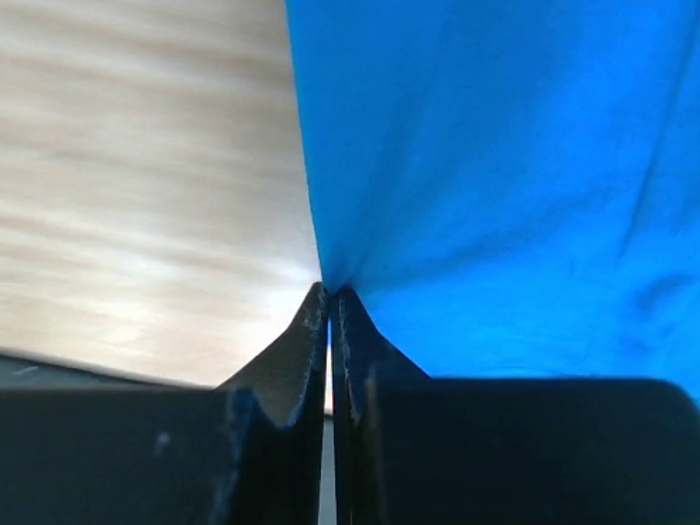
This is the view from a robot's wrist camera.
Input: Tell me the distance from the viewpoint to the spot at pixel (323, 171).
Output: 5.4 inches
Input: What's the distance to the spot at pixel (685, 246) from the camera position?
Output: 5.6 inches
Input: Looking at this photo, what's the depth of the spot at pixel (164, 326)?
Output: 7.2 inches
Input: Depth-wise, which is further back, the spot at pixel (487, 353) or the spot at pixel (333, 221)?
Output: the spot at pixel (487, 353)
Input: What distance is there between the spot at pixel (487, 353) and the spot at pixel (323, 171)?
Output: 3.2 inches
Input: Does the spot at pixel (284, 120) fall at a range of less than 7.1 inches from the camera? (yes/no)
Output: yes
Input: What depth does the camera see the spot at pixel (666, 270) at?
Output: 5.9 inches
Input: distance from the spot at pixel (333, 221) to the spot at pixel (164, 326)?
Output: 3.0 inches
